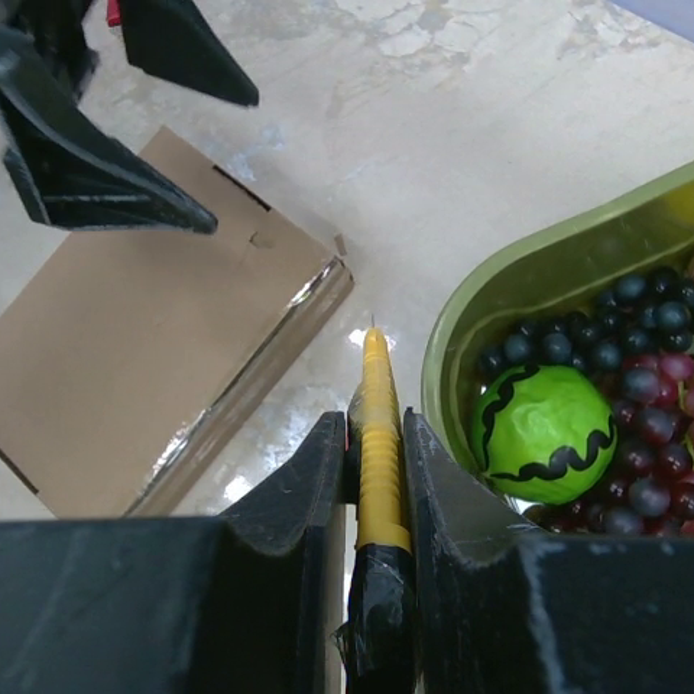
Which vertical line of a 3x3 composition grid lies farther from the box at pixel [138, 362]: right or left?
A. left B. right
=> B
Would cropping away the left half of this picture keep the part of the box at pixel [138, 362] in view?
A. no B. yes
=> A
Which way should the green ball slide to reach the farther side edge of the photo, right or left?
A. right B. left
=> B
